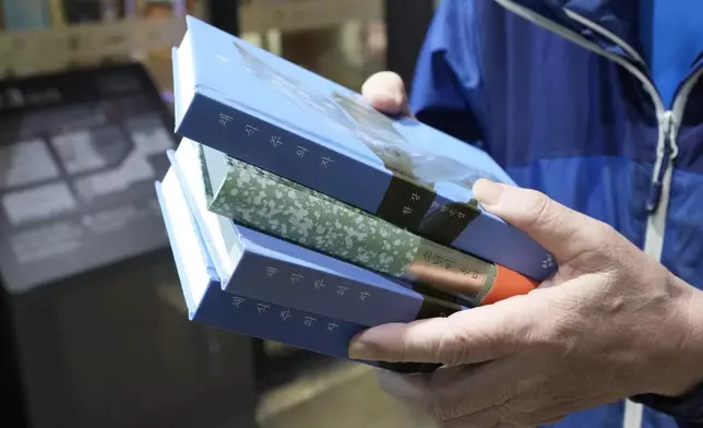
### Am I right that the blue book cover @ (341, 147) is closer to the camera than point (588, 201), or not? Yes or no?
yes

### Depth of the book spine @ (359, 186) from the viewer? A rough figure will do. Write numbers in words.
twenty-one inches

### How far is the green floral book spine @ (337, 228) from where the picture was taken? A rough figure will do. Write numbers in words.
twenty-one inches

